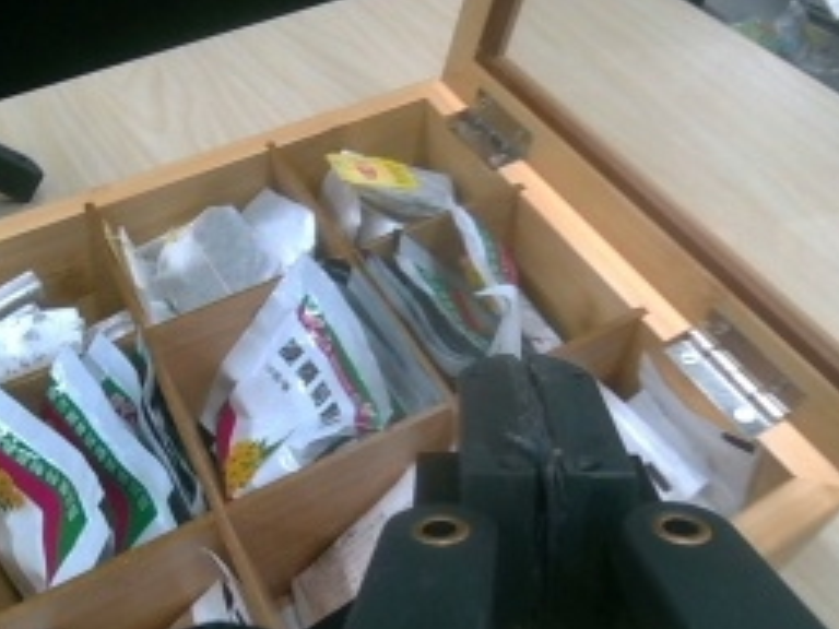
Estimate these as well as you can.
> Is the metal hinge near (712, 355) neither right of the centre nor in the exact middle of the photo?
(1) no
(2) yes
1
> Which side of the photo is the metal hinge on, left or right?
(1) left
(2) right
2
